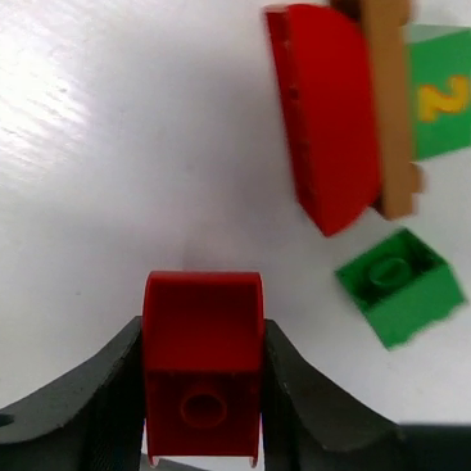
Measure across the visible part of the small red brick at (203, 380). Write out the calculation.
Physical span ≈ 5.1 cm
Edges: (203, 272), (203, 456)
Span in pixels = 456 - 272 = 184 px
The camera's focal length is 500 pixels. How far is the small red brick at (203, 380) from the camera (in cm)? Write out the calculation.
Depth = focal length * physical span / span in pixels = 500 * 5.1 / 184 = 13.9 cm
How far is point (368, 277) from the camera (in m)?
0.18
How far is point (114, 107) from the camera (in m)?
0.15
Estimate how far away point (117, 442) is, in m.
0.10
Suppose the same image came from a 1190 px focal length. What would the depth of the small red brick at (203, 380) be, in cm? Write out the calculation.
Depth = focal length * physical span / span in pixels = 1190 * 5.1 / 184 = 33.0 cm
